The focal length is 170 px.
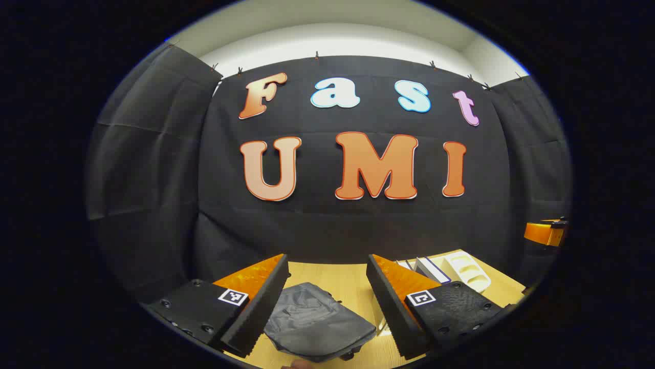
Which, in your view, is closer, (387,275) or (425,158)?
(387,275)

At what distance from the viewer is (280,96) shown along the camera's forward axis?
2.286ft

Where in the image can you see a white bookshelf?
(468, 271)

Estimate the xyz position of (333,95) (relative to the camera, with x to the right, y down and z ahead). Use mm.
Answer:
(35, -513, 677)

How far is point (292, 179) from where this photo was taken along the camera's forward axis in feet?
2.39

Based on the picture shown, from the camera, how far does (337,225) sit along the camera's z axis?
0.74m

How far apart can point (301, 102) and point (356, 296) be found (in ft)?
3.30

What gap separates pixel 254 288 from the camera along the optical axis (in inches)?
2.98

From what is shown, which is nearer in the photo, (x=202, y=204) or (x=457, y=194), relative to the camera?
(x=457, y=194)

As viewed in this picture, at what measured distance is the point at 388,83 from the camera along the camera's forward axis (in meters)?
0.63

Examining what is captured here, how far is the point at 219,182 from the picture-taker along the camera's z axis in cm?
78.7

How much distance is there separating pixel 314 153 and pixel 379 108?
1.286 ft

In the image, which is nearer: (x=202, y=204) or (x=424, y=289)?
(x=424, y=289)

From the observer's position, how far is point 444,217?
0.69 meters

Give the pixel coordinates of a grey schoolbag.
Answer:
[318,321]

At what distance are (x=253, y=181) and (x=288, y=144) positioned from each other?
0.27 m

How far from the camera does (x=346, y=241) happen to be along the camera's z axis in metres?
0.76

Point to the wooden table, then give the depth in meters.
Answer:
(348, 282), 0.609 meters

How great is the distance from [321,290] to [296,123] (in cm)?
82.6

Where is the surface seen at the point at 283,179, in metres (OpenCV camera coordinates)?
(-0.197, -0.047, 0.732)
